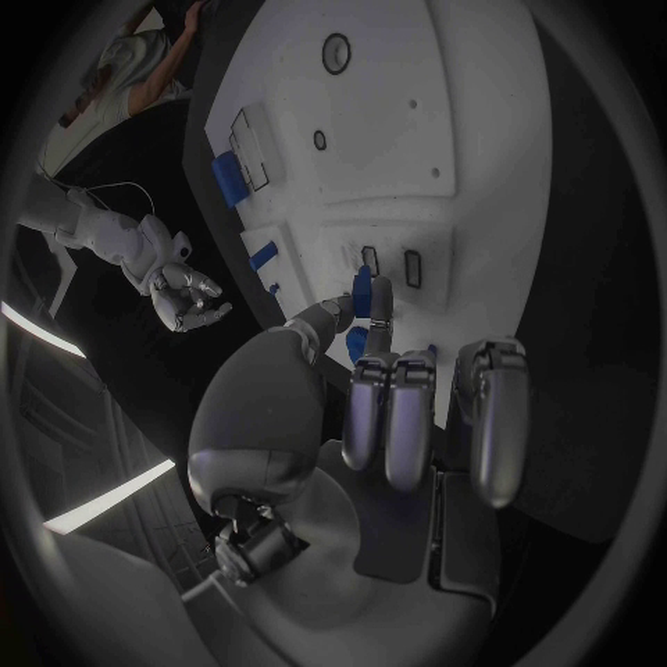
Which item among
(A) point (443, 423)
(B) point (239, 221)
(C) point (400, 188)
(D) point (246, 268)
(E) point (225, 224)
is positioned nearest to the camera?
(C) point (400, 188)

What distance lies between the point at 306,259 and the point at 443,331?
0.166 meters

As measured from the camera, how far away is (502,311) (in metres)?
0.094

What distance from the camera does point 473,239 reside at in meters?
0.088

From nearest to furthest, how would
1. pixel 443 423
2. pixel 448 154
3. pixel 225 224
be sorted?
pixel 448 154, pixel 443 423, pixel 225 224

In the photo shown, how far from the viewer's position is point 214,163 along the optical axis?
0.175m

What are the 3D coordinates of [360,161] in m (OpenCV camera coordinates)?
(0.015, -0.088, 0.100)

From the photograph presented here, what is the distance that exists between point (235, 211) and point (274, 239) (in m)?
0.164

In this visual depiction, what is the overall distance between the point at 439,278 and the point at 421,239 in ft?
0.078

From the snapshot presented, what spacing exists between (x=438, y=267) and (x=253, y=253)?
29.4cm

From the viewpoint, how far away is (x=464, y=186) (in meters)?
0.075

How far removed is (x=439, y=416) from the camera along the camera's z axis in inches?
8.21

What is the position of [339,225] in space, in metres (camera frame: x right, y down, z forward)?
(0.002, -0.072, 0.146)

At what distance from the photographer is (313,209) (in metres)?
0.165

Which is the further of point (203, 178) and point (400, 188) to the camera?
point (203, 178)

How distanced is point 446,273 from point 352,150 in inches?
3.42

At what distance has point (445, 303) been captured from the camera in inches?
4.61

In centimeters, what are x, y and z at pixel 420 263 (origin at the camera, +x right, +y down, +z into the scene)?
(5.6, -3.8, 11.5)

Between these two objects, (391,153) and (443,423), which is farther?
(443,423)

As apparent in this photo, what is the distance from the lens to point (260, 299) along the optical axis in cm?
50.1

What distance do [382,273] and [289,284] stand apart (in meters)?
0.162

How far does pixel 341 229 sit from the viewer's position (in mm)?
147
